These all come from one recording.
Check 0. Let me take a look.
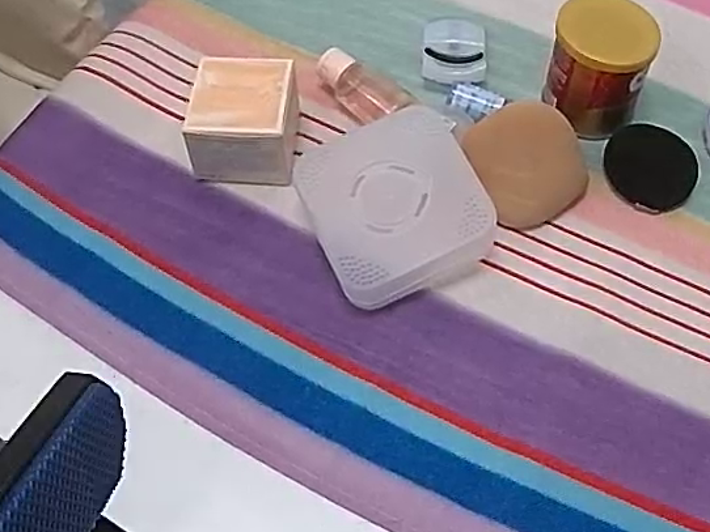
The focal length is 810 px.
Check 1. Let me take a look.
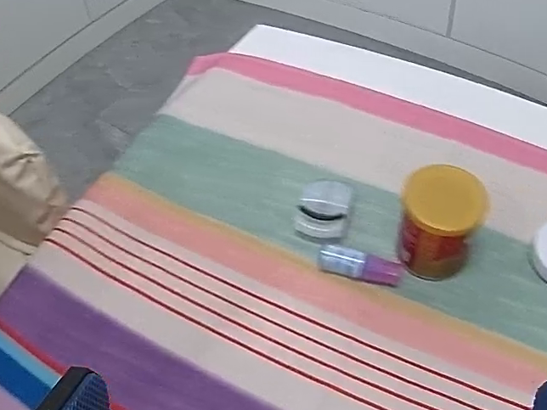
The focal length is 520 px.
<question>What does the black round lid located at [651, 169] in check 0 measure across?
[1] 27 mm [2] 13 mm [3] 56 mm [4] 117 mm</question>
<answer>[3]</answer>
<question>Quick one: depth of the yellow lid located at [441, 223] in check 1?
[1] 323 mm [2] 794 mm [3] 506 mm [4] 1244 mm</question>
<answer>[1]</answer>
